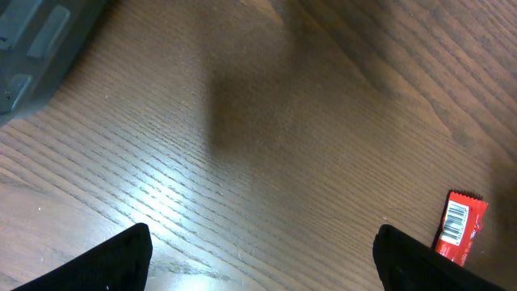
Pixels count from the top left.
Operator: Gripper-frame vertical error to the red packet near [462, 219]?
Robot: Down: 8.1 centimetres.
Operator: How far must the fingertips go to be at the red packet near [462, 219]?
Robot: Roughly 21.5 centimetres.
